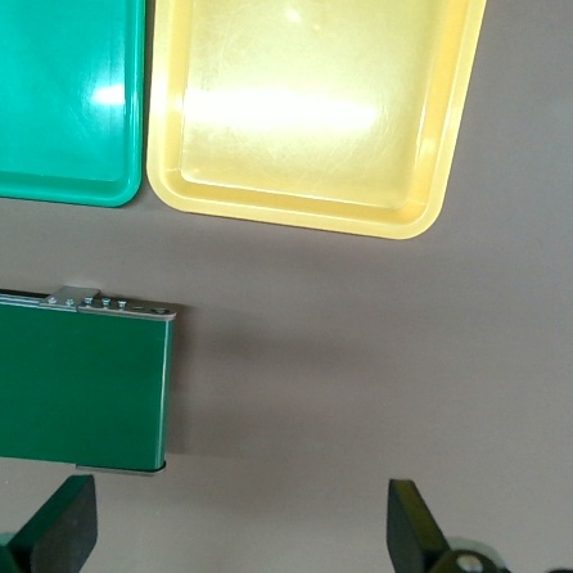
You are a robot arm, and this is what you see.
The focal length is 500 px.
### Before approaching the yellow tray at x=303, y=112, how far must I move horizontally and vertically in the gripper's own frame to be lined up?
Move the gripper 0.036 meters to the right and 0.204 meters up.

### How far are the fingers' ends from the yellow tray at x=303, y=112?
0.372 meters from the fingertips.

